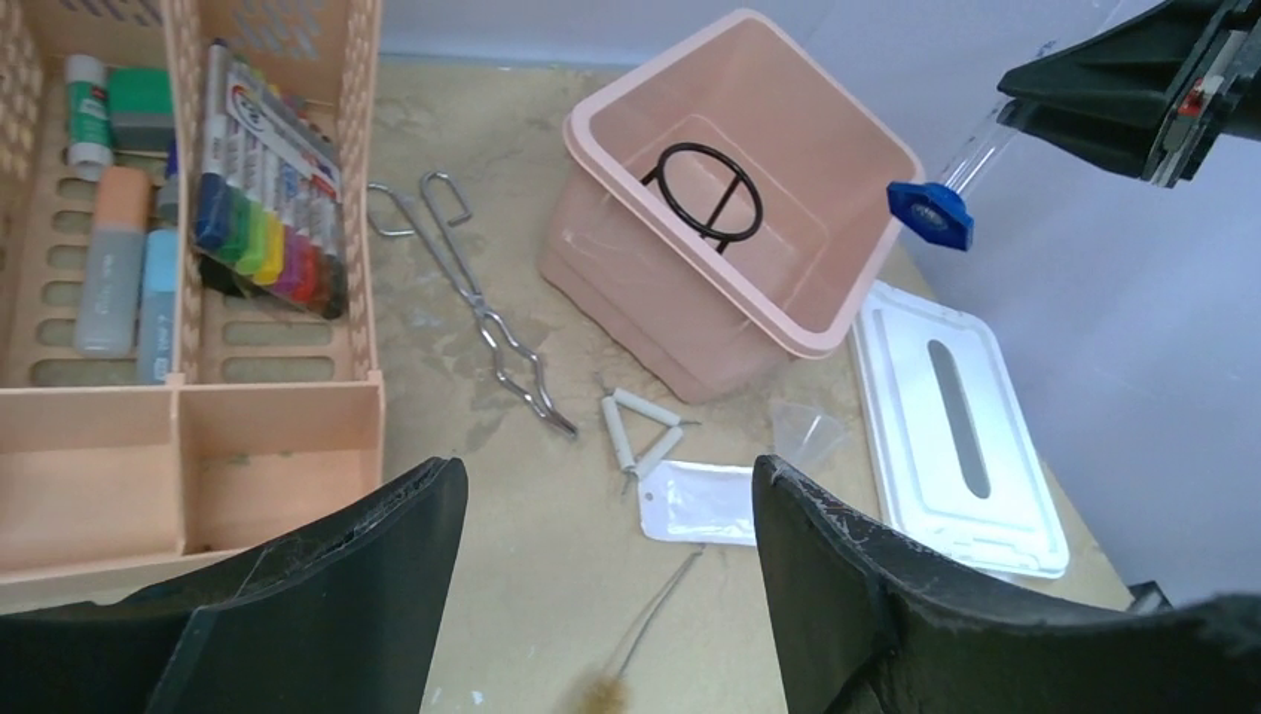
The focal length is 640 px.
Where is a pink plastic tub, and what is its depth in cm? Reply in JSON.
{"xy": [716, 316], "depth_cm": 40.2}
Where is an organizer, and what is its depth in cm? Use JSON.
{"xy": [112, 524], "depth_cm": 28.5}
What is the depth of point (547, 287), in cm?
49.2
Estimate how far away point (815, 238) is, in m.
0.633
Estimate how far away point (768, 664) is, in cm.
42.7
